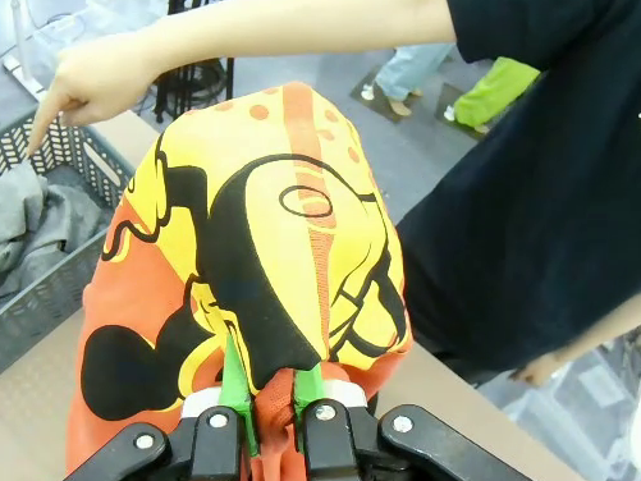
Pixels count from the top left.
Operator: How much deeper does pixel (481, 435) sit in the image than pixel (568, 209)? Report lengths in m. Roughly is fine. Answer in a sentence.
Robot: My estimate is 0.12 m.
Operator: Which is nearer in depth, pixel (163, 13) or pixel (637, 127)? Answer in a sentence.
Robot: I'd say pixel (637, 127).
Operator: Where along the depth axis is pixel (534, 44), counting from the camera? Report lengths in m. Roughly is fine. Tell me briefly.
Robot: 0.38 m, roughly.
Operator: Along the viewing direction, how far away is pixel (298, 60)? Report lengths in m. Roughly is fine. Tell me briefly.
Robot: Depth: 2.29 m.
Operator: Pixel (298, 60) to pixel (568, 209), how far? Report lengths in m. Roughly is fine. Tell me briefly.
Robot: Around 2.08 m.
